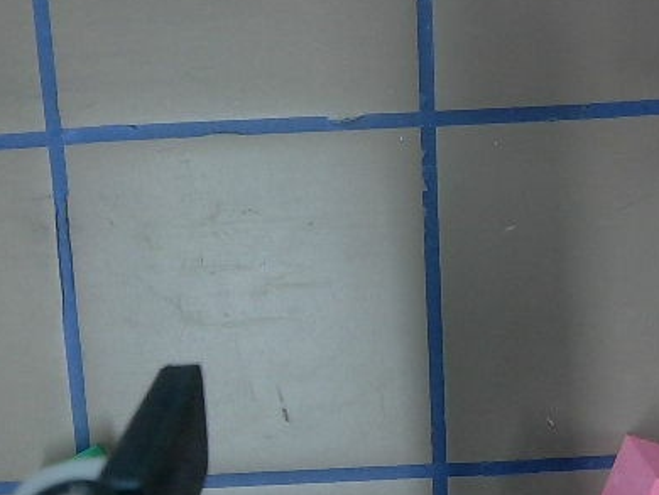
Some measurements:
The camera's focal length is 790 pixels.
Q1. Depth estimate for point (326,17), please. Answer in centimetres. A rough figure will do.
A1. Roughly 49 centimetres

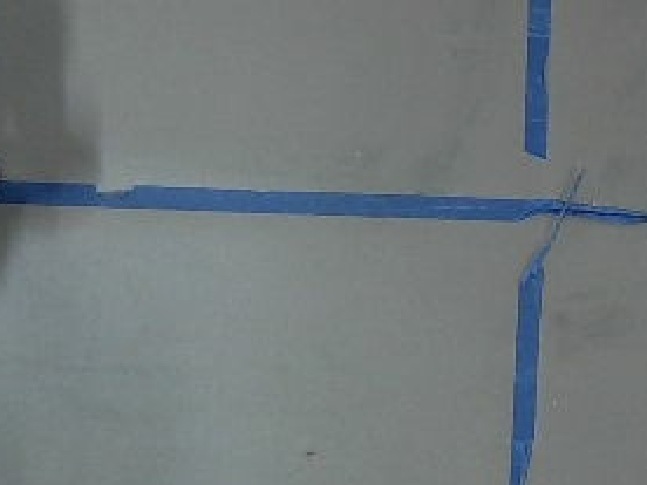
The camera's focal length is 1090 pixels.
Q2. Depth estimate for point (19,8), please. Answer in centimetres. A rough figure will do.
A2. Roughly 48 centimetres

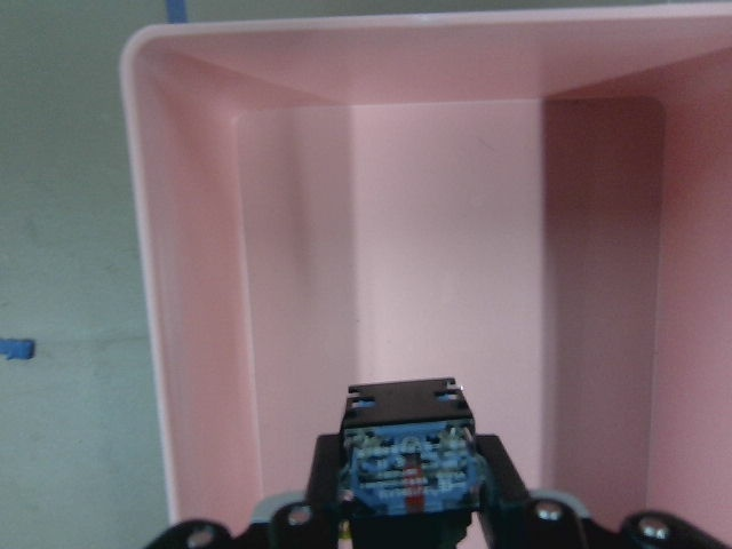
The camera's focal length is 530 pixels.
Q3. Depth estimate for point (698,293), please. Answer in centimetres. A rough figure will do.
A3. Roughly 26 centimetres

